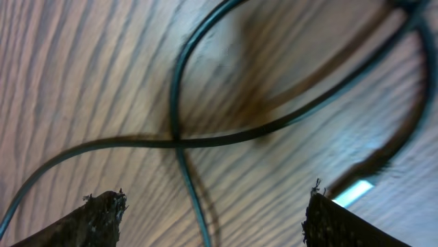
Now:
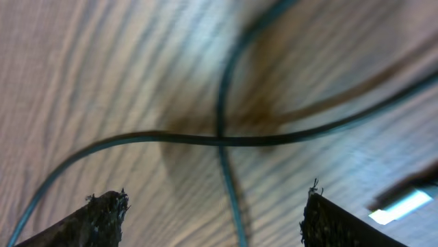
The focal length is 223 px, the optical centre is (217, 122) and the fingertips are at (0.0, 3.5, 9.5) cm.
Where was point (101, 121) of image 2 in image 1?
[67, 130]
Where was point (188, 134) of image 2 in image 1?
[149, 138]
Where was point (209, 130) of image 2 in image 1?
[167, 133]
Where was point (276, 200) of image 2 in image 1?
[237, 195]
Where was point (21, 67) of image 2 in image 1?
out of view
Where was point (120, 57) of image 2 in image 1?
[77, 70]
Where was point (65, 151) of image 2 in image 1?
[36, 161]
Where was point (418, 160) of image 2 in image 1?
[359, 150]
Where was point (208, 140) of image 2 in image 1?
[168, 143]
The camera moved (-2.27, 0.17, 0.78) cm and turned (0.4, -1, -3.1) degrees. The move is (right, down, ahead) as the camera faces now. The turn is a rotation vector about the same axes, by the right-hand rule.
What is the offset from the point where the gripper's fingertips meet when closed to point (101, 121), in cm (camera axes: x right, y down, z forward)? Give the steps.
In image 1: (67, 130)
Lens distortion: small
Without the rotation = (67, 130) rotated by (-0.4, 1, 3.1) degrees = (72, 124)
Disparity in x = 72 - 101 = -29 px
Pixels from centre = 72 - 217 = -145 px
Depth = (focal length * move right - pixels from centre * move ahead) / disparity = (223 * (-2.27) - (-145) * 0.78) / (-29) = (-506.21 - (-113.1)) / (-29) = -393.11 / (-29) = 13.6 cm
Right of the camera = (x - centre x) * depth / focal length = (101 - 217) * 13.6 / 223 = -7.1 cm
Down from the camera = (y - centre y) * depth / focal length = (121 - 122) * 13.6 / 223 = -0.1 cm
From the fingertips = (right, down, depth) - fingertips = (-7.1, -0.1, 13.6) - (0.0, 3.5, 9.5) = (-7.1, -3.6, 4.1) cm
Is that point where the fingertips would close? no
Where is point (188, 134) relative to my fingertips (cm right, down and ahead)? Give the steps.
In image 1: (149, 138)
Lens distortion: small
Without the rotation = (149, 138) rotated by (-0.4, 1, 3.1) degrees = (152, 136)
Disparity in x = 152 - 188 = -36 px
Pixels from centre = 152 - 217 = -65 px
Depth = (focal length * move right - pixels from centre * move ahead) / disparity = (223 * (-2.27) - (-65) * 0.78) / (-36) = (-506.21 - (-50.7)) / (-36) = -455.51 / (-36) = 12.7 cm
Right of the camera = (x - centre x) * depth / focal length = (188 - 217) * 12.7 / 223 = -1.7 cm
Down from the camera = (y - centre y) * depth / focal length = (134 - 122) * 12.7 / 223 = 0.7 cm
From the fingertips = (right, down, depth) - fingertips = (-1.7, 0.7, 12.7) - (0.0, 3.5, 9.5) = (-1.7, -2.8, 3.2) cm
Is that point where the fingertips would close? no
